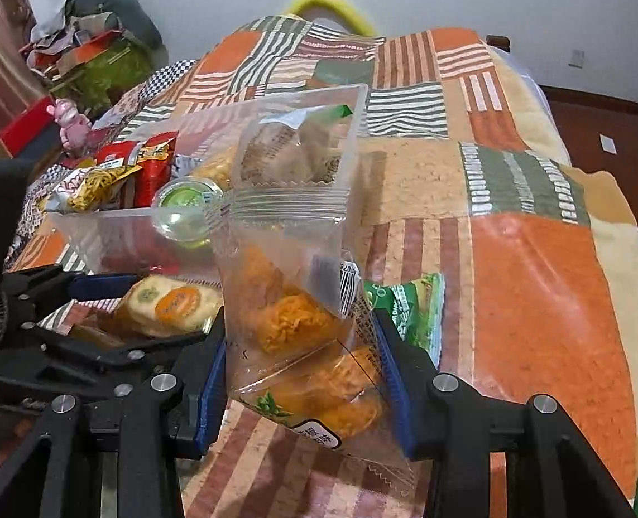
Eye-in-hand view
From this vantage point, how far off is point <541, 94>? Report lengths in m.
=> 0.464 m
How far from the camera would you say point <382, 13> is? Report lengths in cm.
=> 122.3 cm
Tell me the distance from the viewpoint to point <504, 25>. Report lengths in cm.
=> 111.9 cm
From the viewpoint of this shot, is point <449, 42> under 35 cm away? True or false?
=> false
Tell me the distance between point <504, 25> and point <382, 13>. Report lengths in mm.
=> 573 mm
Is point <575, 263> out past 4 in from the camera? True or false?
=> true
